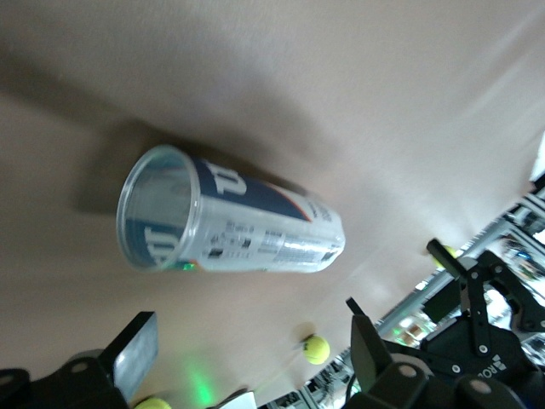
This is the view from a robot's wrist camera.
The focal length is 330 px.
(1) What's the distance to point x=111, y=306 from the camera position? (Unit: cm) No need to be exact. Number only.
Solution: 30
